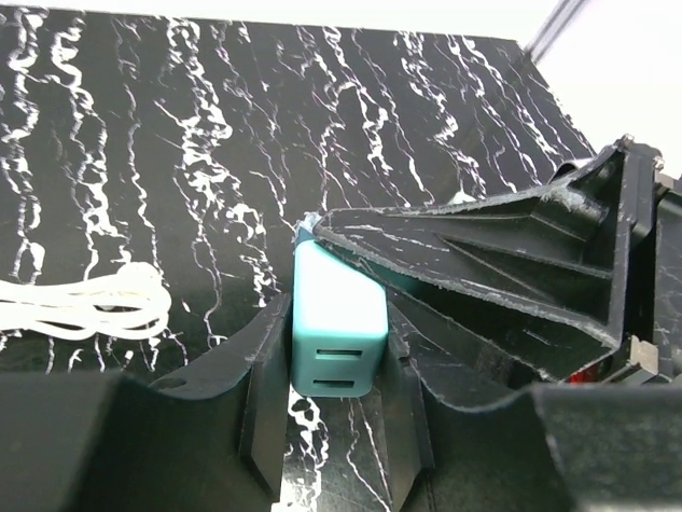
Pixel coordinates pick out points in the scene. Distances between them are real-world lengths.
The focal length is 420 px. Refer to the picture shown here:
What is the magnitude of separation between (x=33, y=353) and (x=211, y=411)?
35.2 cm

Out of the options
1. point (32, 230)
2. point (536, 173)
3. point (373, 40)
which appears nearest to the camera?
point (32, 230)

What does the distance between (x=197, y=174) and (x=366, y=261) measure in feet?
1.226

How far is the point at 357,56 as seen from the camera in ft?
2.035

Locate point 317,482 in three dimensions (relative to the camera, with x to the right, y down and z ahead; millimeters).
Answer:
(-19, 181, 333)

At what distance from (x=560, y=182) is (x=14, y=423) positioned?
150 millimetres

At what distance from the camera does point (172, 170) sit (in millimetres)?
439

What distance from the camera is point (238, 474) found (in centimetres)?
6.8

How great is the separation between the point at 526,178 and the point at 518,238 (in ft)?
1.681

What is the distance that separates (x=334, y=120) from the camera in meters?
0.541

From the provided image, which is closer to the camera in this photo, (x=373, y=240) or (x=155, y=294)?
(x=373, y=240)

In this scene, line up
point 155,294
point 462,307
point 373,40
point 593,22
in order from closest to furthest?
point 462,307 < point 155,294 < point 373,40 < point 593,22

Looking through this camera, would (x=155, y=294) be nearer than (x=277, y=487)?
No

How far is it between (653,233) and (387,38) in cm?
63.0

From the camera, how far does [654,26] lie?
61.5 centimetres

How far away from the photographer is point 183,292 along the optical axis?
1.244 ft

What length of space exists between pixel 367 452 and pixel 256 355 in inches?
11.89

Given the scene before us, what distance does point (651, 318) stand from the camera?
111 mm

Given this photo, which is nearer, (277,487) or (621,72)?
(277,487)

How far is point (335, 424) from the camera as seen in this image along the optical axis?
359mm

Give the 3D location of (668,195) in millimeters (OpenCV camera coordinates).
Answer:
(113, -21, 143)

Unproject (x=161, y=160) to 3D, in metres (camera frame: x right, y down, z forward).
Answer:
(-0.189, -0.101, 0.440)

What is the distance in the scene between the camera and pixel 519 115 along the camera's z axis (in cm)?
65.9
